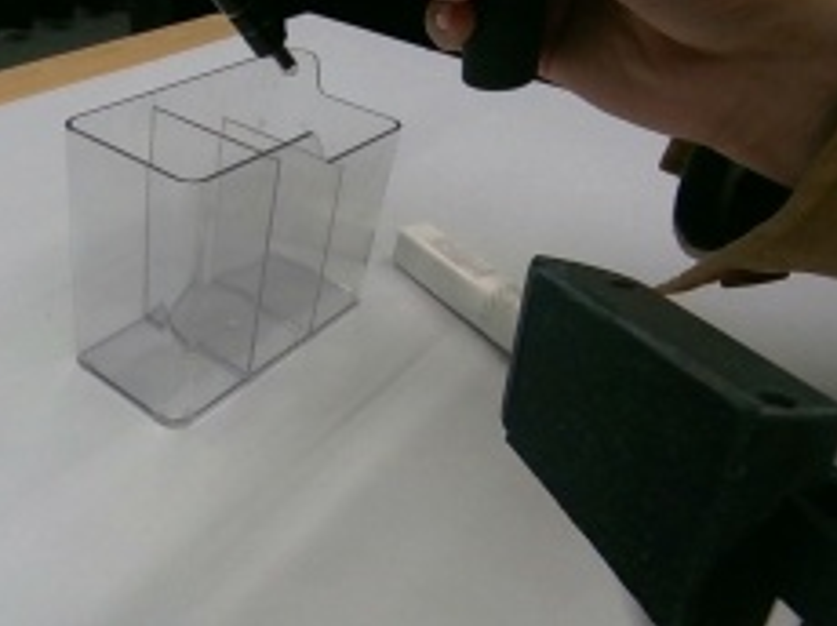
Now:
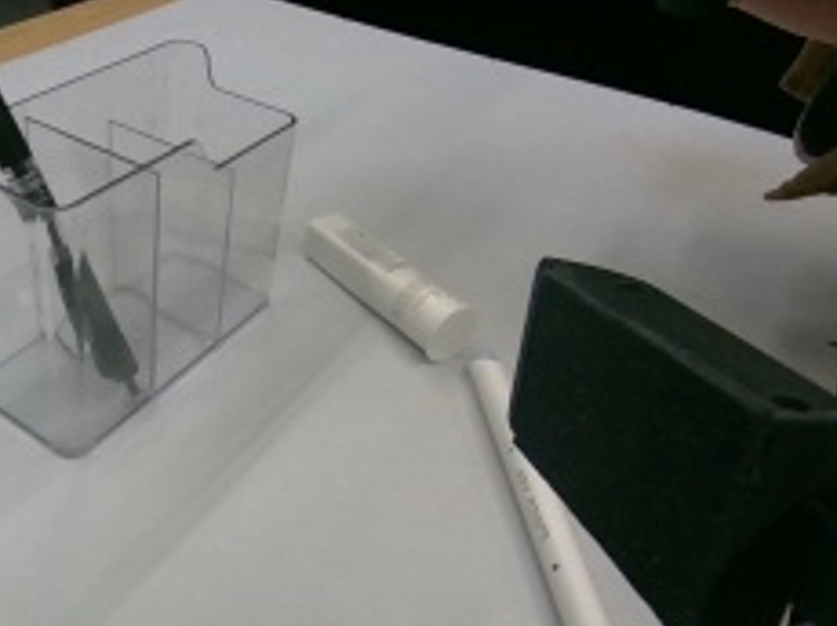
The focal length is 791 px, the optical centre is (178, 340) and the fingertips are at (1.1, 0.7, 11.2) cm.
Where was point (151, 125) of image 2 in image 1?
[260, 124]
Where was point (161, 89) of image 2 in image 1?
[272, 92]
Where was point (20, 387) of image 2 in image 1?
[125, 360]
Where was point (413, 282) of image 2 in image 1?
[501, 288]
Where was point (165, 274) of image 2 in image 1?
[268, 265]
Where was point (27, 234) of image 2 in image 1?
[155, 208]
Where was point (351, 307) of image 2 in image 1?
[438, 310]
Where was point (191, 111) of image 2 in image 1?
[299, 113]
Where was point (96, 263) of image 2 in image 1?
[213, 242]
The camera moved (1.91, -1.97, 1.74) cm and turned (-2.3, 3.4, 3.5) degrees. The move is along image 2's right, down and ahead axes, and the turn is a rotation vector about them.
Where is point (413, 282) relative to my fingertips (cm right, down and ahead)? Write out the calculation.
Same point in image 1: (501, 288)
Lens distortion: small
With the camera's turn undone = (501, 288) rotated by (2.3, -3.4, -3.5) degrees = (444, 240)
Disparity in y = 240 − 282 = -42 px
Pixels from centre = 240 − 340 = -100 px
Depth = (focal length × move down − pixels from centre × move ahead) / disparity = (791 × (-1.97) − (-100) × 1.74) / (-42) = (-1558.27 − (-174)) / (-42) = -1384.27 / (-42) = 33.0 cm
Right of the camera = (x − centre x) × depth / focal length = (413 − 178) × 33.0 / 791 = 9.8 cm
Down from the camera = (y − centre y) × depth / focal length = (282 − 340) × 33.0 / 791 = -2.4 cm
Offset = (right, down, depth) − fingertips = (9.8, -2.4, 33.0) − (1.1, 0.7, 11.2) = (8.7, -3.1, 21.8) cm
Is that point where the fingertips would close? no
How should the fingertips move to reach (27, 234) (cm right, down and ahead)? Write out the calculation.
Same point in image 1: (155, 208)
Lens distortion: small
With the camera's turn undone = (155, 208) rotated by (2.3, -3.4, -3.5) degrees = (98, 178)
Disparity in x = 98 − 27 = 71 px
Pixels from centre = 98 − 178 = -80 px
Depth = (focal length × move right − pixels from centre × move ahead) / disparity = (791 × 1.91 − (-80) × 1.74) / 71 = (1510.81 − (-139.2)) / 71 = 1650.01 / 71 = 23.2 cm
Right of the camera = (x − centre x) × depth / focal length = (27 − 178) × 23.2 / 791 = -4.4 cm
Down from the camera = (y − centre y) × depth / focal length = (234 − 340) × 23.2 / 791 = -3.1 cm
Offset = (right, down, depth) − fingertips = (-4.4, -3.1, 23.2) − (1.1, 0.7, 11.2) = (-5.5, -3.8, 12.0) cm
Is that point where the fingertips would close? no
